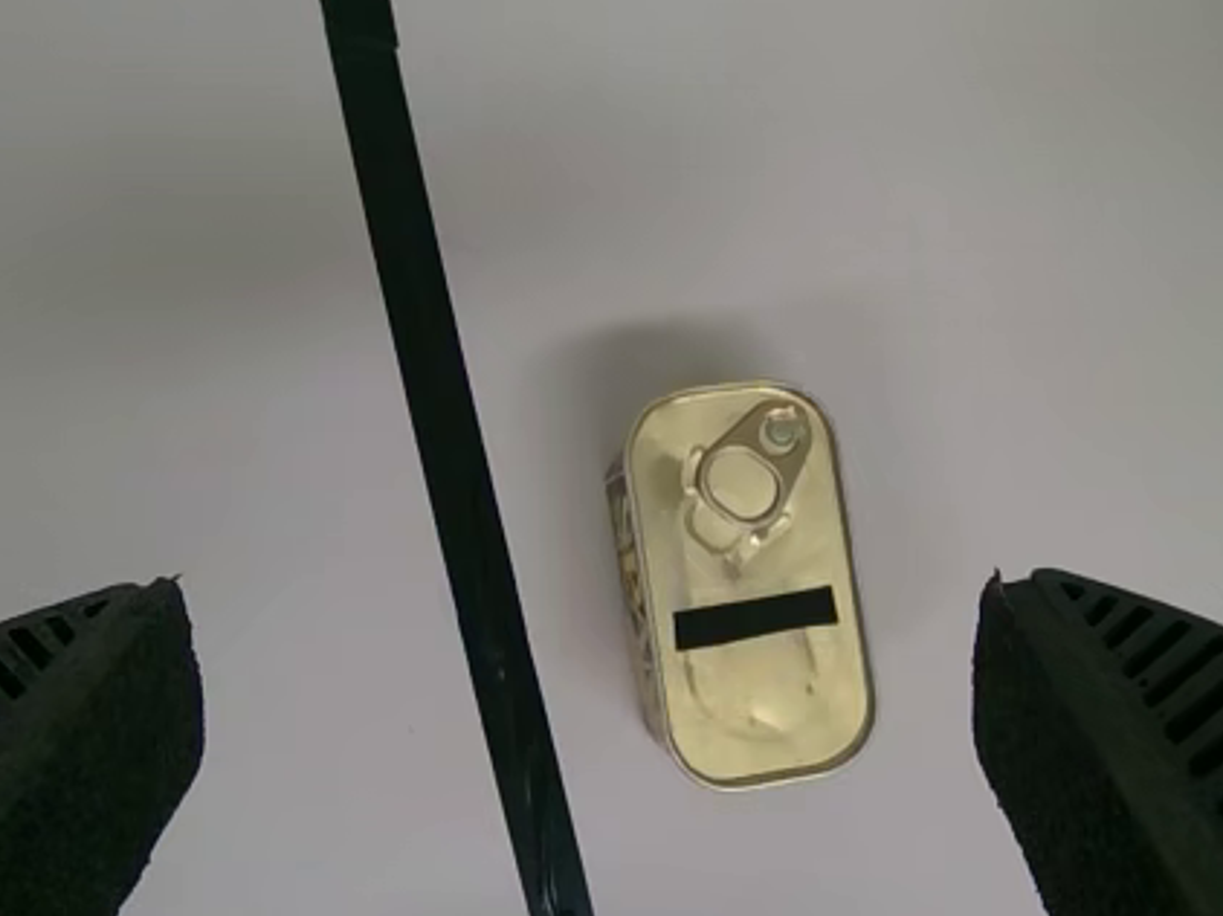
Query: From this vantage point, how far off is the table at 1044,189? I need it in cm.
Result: 36.3 cm
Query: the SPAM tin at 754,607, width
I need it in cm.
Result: 5.8 cm
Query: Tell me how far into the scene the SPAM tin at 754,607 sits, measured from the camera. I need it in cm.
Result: 28.9 cm
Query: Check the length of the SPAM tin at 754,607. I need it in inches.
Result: 4.0 in
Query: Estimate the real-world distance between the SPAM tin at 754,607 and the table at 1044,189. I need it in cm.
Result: 17.8 cm
